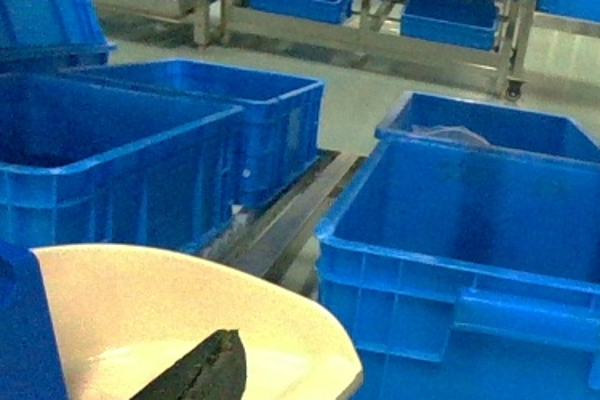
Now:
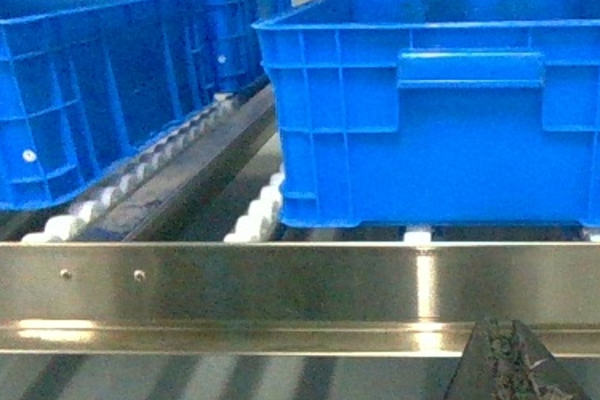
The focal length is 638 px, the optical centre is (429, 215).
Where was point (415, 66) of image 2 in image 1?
[475, 311]
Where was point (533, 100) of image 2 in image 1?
[584, 357]
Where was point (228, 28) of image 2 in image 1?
[259, 144]
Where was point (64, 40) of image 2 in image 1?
[109, 182]
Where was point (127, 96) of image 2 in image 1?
[153, 225]
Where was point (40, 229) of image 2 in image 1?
hidden
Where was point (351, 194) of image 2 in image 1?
out of view
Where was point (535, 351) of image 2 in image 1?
on the gripper
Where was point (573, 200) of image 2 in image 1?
out of view
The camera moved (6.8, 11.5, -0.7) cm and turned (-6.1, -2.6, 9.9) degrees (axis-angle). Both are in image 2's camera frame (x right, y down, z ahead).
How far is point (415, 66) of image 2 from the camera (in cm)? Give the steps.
Same point in image 1: (475, 311)
Lens distortion: small
Corrected for the turn = (475, 311) rotated by (6.1, 2.6, -9.9) degrees = (513, 231)
Shift in y = 231 - 66 = 165 px
Pixels from centre = 231 - 215 = 16 px
Depth = (focal length · move down - pixels from centre · move ahead) / shift = (638 · 11.5 - 16 · (-0.7)) / 165 = (7337 - (-11.2)) / 165 = 7348.2 / 165 = 44.5 cm
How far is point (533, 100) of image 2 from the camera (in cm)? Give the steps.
Same point in image 1: (584, 357)
Lens distortion: small
Corrected for the turn = (584, 357) rotated by (6.1, 2.6, -9.9) degrees = (629, 258)
Shift in y = 258 - 100 = 158 px
Pixels from centre = 258 - 215 = 43 px
Depth = (focal length · move down - pixels from centre · move ahead) / shift = (638 · 11.5 - 43 · (-0.7)) / 158 = (7337 - (-30.1)) / 158 = 7367.1 / 158 = 46.6 cm
